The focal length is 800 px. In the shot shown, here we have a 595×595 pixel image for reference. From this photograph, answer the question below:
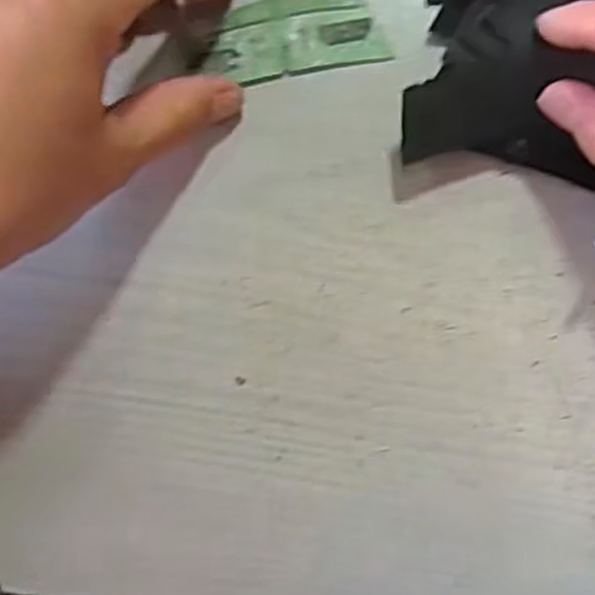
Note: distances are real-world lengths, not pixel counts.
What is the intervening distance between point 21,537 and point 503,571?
0.164 metres

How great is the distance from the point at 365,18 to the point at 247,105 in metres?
0.053

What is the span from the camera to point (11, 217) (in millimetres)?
223

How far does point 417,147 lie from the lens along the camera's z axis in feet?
0.910

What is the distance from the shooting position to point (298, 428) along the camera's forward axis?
279 mm

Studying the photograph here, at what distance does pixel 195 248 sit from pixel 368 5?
108 millimetres

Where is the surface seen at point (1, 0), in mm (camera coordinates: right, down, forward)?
(-74, -75, 216)

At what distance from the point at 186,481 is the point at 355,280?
0.090 meters

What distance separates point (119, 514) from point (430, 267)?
13.6 cm

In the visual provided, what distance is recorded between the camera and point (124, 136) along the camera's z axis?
0.248m

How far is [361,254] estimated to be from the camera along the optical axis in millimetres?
285

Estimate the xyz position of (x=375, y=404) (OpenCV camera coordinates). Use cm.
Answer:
(2.8, 3.8, 28.0)

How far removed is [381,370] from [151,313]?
0.082 meters

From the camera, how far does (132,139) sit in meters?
0.251

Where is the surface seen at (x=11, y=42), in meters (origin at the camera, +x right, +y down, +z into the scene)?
(-0.070, -0.063, 0.212)

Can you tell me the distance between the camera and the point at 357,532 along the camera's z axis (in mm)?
275

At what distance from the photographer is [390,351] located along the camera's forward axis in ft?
0.925

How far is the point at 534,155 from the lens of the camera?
0.280 metres
